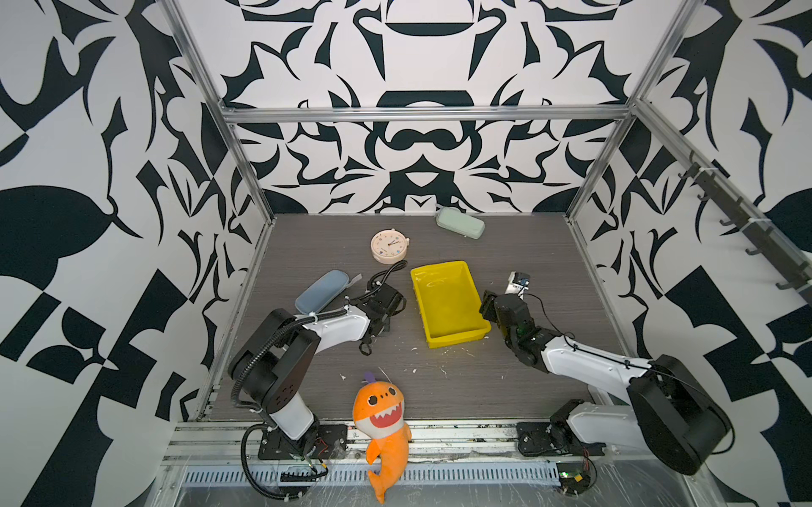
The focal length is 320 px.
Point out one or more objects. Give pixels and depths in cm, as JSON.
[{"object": "orange shark plush toy", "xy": [378, 407], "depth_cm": 71.9}, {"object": "green glasses case", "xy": [471, 227], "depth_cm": 116.8}, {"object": "pink round alarm clock", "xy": [389, 246], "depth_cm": 110.7}]
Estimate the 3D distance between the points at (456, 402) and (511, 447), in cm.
15.5
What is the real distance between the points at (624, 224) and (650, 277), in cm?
18.8
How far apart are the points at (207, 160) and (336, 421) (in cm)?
79.0
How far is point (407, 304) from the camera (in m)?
0.791
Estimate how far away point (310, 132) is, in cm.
101.8
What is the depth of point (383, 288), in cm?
76.6
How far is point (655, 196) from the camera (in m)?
0.868
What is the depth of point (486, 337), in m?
0.918
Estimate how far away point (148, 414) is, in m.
0.713
